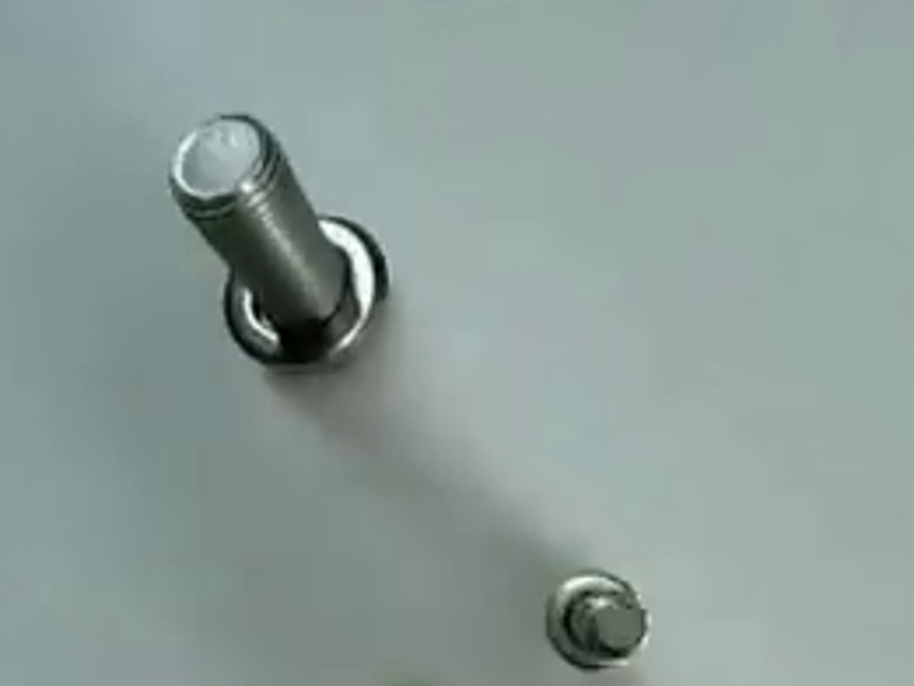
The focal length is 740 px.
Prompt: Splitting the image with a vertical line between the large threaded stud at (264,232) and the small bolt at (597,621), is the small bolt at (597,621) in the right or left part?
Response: right

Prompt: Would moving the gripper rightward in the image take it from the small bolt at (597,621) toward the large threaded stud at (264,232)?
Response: no

